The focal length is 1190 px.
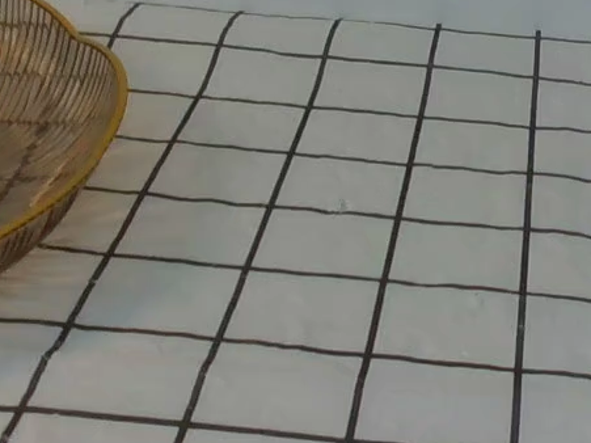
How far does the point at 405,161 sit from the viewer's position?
1.546 ft

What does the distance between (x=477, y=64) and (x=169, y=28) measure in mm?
146

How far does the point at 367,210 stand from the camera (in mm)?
444

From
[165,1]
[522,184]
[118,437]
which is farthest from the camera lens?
[165,1]

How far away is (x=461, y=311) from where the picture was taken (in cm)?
39.2

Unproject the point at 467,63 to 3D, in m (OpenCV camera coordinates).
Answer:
(0.078, -0.073, 0.542)

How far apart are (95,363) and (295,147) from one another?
5.63 inches

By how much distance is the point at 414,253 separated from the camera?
419 mm

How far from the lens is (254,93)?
520 millimetres

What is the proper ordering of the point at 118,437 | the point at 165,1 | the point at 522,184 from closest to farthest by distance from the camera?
the point at 118,437
the point at 522,184
the point at 165,1

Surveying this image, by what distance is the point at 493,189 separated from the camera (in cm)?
45.4

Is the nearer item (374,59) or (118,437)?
(118,437)

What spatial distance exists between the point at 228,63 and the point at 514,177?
0.15m

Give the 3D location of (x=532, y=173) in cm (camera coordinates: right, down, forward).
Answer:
(9.4, -1.9, 46.6)

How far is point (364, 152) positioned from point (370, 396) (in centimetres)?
14.3

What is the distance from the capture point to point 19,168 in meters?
0.46

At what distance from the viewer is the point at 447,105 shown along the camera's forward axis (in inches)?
20.11

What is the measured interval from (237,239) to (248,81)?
4.71 inches

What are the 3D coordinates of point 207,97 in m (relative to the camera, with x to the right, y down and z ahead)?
(-0.037, -0.053, 0.516)

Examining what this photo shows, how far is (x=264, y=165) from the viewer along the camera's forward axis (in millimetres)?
470

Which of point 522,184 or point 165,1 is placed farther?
point 165,1

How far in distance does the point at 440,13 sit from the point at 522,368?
0.25 metres
